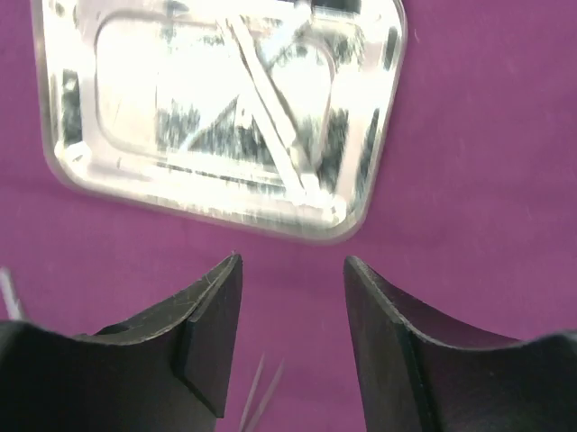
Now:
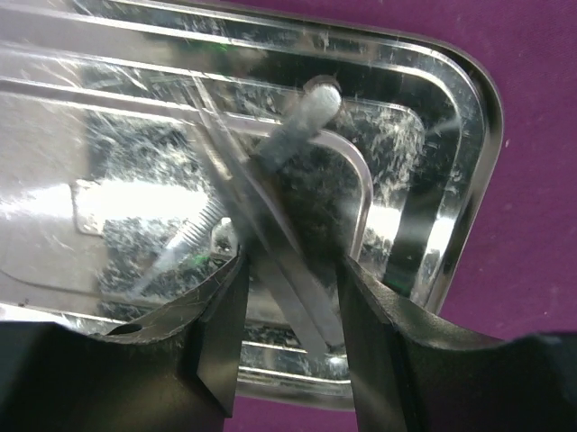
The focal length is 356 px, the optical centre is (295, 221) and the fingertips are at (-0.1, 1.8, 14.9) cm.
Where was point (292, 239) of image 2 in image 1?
[285, 110]
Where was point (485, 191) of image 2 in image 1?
[403, 67]
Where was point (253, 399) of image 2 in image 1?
[260, 235]
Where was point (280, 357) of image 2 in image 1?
[277, 204]
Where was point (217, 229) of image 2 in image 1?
[239, 103]
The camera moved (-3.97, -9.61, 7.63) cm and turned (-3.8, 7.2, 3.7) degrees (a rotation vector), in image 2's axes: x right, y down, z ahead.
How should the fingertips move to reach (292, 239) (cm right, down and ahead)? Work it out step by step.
Match in image 1: (285, 110)
Lens distortion: small
With the camera's turn undone = (285, 110) rotated by (3.8, -7.2, -3.7) degrees = (231, 84)
Shift in y = 84 − 239 = -155 px
Pixels from centre = 84 − 221 = -137 px
Depth = (focal length × move down − pixels from centre × move ahead) / shift = (356 × (-9.61) − (-137) × 7.63) / (-155) = (-3421.16 − (-1045.31)) / (-155) = -2375.85 / (-155) = 15.3 cm
Right of the camera = (x − centre x) × depth / focal length = (292 − 295) × 15.3 / 356 = -0.1 cm
Down from the camera = (y − centre y) × depth / focal length = (239 − 221) × 15.3 / 356 = 0.8 cm
Offset = (right, down, depth) − fingertips = (-0.1, 0.8, 15.3) − (-0.1, 1.8, 14.9) = (0.0, -1.0, 0.4) cm
Would the fingertips close on that exact spot? maybe
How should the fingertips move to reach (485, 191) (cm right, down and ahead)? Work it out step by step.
Match in image 1: (403, 67)
Lens distortion: small
With the camera's turn undone = (403, 67) rotated by (3.8, -7.2, -3.7) degrees = (348, 38)
Shift in y = 38 − 191 = -153 px
Pixels from centre = 38 − 221 = -183 px
Depth = (focal length × move down − pixels from centre × move ahead) / shift = (356 × (-9.61) − (-183) × 7.63) / (-153) = (-3421.16 − (-1396.29)) / (-153) = -2024.87 / (-153) = 13.2 cm
Right of the camera = (x − centre x) × depth / focal length = (485 − 295) × 13.2 / 356 = 7.0 cm
Down from the camera = (y − centre y) × depth / focal length = (191 − 221) × 13.2 / 356 = -1.1 cm
Offset = (right, down, depth) − fingertips = (7.0, -1.1, 13.2) − (-0.1, 1.8, 14.9) = (7.1, -2.9, -1.7) cm
Would the fingertips close on that exact spot? no
